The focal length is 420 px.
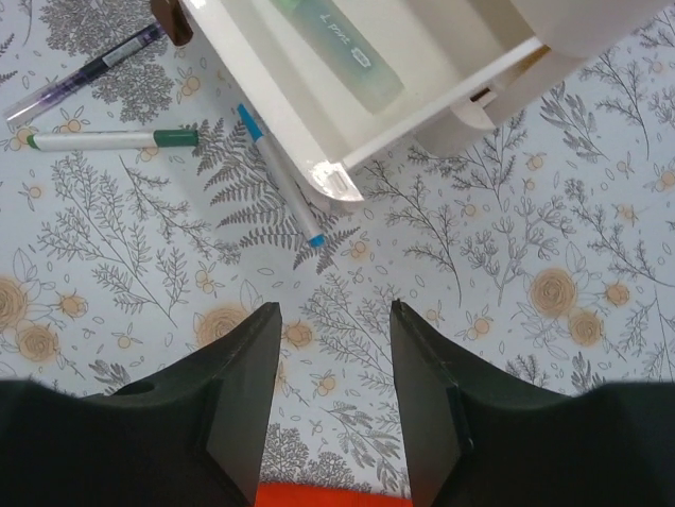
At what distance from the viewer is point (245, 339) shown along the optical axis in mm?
104

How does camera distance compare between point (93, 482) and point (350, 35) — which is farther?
point (350, 35)

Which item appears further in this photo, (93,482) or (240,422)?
(240,422)

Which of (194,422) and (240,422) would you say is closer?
(194,422)

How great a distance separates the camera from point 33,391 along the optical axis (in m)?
0.035

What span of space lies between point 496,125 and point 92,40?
30.7 centimetres

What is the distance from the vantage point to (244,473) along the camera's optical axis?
0.306 ft

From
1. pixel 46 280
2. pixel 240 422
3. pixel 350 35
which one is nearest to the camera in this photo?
pixel 240 422

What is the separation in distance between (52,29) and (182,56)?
0.324ft

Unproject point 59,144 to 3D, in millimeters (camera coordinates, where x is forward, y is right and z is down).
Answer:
(310, -207, -82)

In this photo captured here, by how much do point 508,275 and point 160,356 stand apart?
282 mm

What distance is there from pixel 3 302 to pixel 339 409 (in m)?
0.268

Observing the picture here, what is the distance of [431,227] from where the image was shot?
1.092ft

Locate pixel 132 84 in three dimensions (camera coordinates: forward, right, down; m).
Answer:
(0.320, -0.158, -0.130)

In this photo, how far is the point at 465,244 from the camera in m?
0.334

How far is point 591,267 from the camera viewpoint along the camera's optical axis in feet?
1.117

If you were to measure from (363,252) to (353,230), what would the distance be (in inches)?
0.75

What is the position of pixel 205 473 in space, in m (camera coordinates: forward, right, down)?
(0.068, -0.022, 0.036)

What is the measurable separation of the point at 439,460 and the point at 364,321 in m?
0.252

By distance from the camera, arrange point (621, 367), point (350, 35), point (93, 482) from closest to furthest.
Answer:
point (93, 482), point (350, 35), point (621, 367)

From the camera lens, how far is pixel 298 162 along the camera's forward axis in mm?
178

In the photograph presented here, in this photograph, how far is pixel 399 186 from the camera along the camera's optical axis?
1.089 feet

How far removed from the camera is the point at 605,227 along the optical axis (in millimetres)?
342
